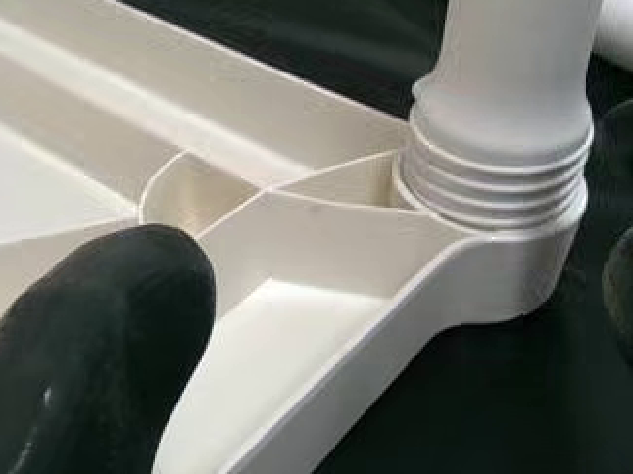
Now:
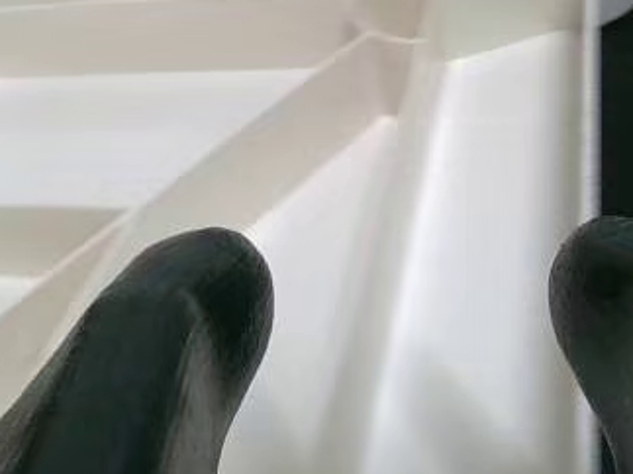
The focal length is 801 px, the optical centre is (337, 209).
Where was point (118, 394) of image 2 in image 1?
on the gripper
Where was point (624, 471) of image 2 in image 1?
on the gripper
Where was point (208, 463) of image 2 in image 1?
on the gripper
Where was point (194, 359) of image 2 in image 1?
on the gripper
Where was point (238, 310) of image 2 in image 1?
on the gripper
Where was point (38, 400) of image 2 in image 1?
on the gripper
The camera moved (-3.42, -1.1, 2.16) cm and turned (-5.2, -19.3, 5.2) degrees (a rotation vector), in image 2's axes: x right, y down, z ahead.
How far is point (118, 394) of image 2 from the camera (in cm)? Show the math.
Match in image 1: it moves with the camera, so can't triangulate
Depth ≈ 6.4 cm
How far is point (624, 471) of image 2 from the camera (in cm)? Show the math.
Match in image 1: it moves with the camera, so can't triangulate
Depth ≈ 8.4 cm
